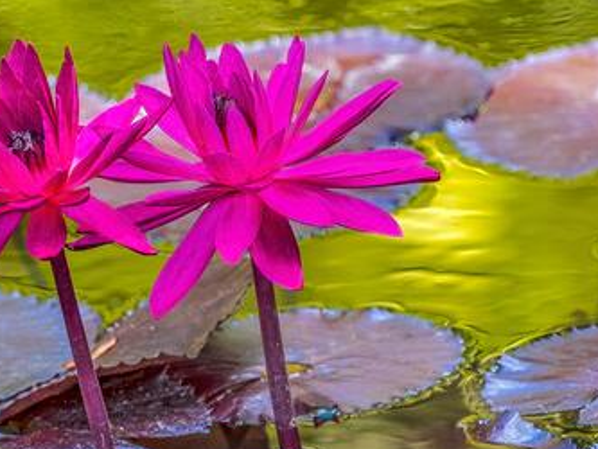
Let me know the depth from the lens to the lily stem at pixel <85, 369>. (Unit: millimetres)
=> 1338 mm
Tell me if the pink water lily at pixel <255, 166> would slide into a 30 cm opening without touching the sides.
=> Yes
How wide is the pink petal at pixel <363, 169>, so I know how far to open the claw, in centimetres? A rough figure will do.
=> 2 cm
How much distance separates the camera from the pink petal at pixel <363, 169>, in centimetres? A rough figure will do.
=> 131 cm
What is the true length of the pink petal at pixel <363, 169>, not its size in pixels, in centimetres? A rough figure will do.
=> 9 cm
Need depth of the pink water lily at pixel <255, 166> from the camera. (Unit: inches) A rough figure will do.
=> 51 in
